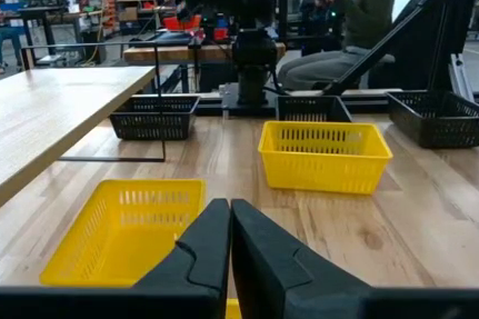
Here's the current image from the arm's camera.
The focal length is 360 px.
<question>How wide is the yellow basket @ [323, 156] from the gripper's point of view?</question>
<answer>Approx. 149 mm</answer>
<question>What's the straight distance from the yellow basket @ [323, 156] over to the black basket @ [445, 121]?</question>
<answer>Approx. 254 mm</answer>
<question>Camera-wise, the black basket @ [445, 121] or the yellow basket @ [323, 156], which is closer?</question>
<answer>The yellow basket</answer>
